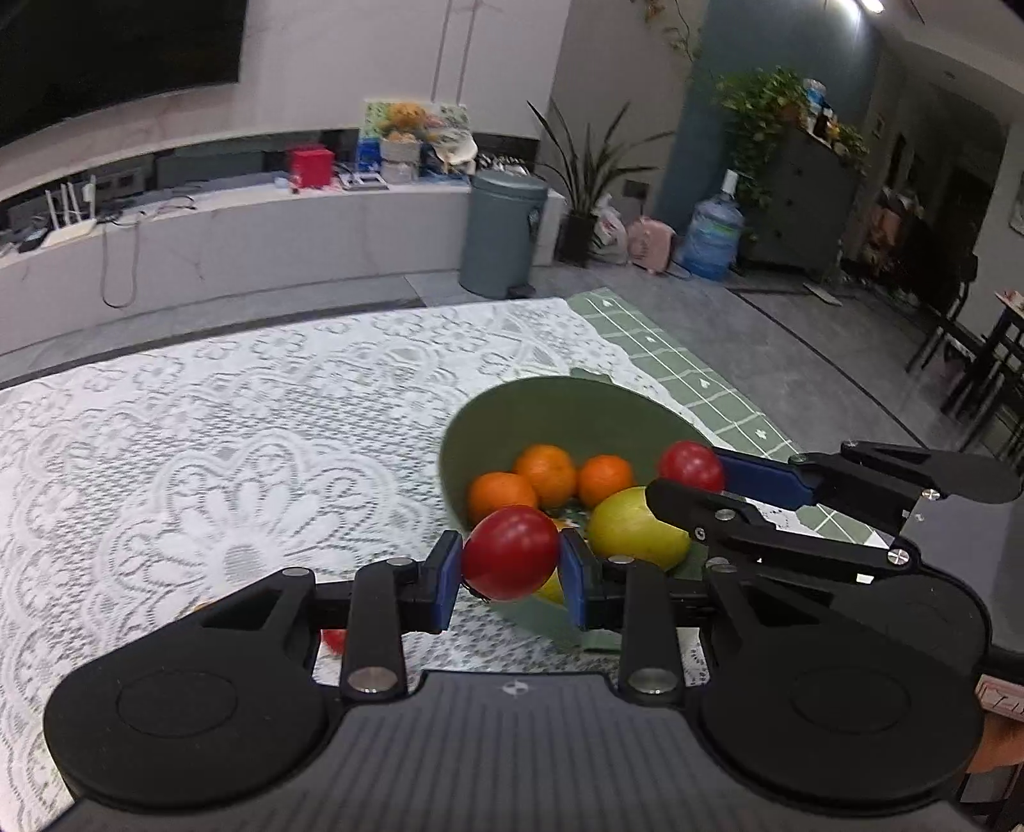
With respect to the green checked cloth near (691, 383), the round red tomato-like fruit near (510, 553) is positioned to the left in the frame.
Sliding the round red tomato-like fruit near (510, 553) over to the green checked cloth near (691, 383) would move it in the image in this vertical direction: up.
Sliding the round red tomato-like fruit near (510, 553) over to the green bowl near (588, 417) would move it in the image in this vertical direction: up.
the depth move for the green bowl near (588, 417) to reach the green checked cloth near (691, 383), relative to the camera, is farther
